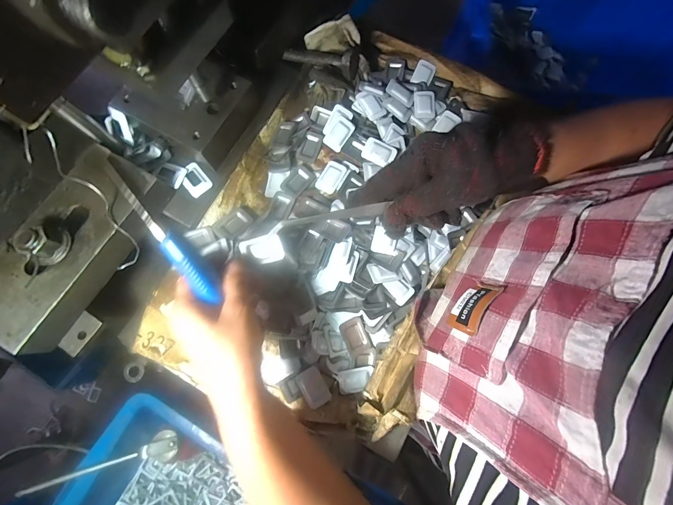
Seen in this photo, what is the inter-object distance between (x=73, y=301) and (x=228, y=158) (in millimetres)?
217

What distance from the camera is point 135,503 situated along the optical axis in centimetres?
47.9

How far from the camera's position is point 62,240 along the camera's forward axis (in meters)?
0.287

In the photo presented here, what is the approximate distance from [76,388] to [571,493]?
141.2cm

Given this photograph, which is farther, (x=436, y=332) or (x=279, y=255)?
(x=279, y=255)

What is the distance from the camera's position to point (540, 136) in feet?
0.875

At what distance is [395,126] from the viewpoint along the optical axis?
381 mm

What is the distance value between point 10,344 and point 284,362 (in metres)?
0.244

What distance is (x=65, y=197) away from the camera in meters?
0.303

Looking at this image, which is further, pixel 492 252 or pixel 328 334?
pixel 328 334

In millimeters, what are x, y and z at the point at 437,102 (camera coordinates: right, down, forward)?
(134, -198, 397)

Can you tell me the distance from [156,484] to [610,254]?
2.206 feet

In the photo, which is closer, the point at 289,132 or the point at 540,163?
the point at 540,163

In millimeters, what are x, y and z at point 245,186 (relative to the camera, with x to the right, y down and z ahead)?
(-113, -82, 373)

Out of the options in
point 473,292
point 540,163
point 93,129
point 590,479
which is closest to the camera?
point 590,479

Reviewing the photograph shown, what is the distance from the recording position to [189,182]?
34.9 cm

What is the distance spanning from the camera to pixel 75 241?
11.54 inches

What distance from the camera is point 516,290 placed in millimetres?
215

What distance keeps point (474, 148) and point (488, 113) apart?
0.200 meters

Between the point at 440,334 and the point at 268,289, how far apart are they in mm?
178

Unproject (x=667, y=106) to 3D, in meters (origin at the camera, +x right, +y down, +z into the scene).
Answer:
(0.308, -0.136, 0.280)

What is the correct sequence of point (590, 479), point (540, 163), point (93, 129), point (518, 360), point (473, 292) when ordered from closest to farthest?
point (590, 479) → point (518, 360) → point (473, 292) → point (540, 163) → point (93, 129)

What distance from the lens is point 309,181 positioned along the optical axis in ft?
1.232
